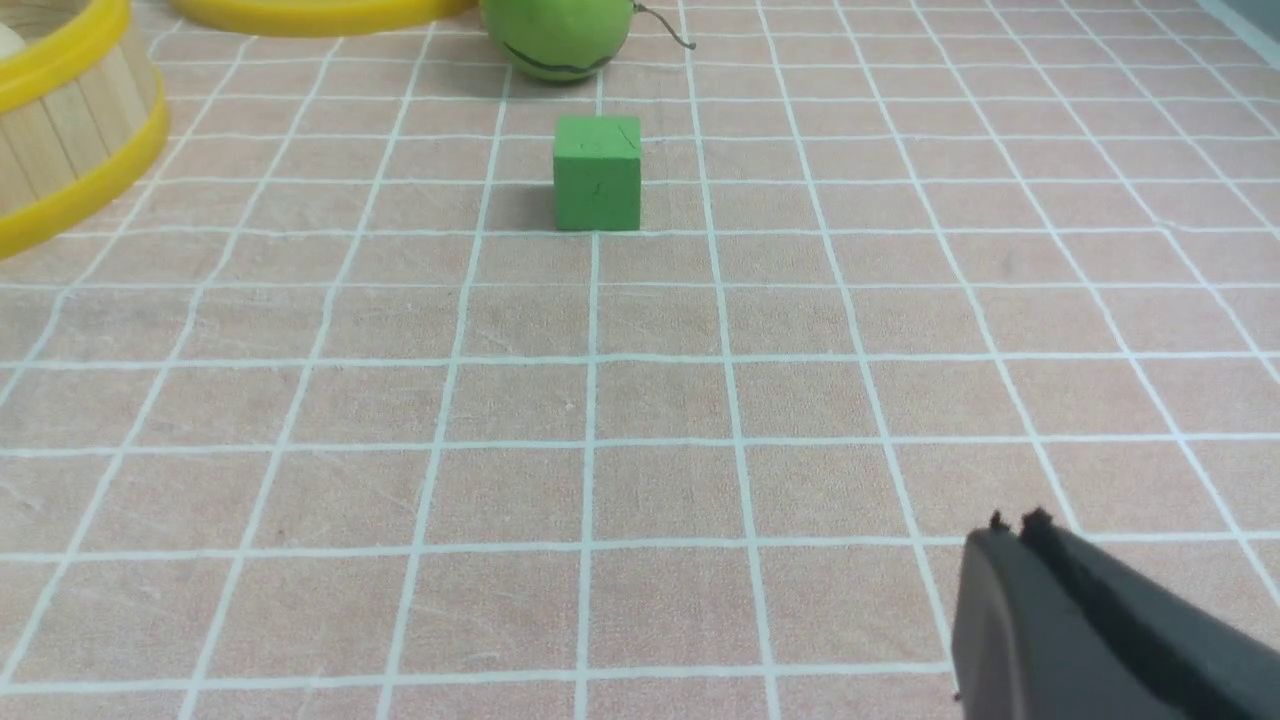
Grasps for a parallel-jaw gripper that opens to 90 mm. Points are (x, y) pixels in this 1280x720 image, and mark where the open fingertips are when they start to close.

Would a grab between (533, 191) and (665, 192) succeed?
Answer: Yes

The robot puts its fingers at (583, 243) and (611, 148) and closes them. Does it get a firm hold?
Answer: Yes

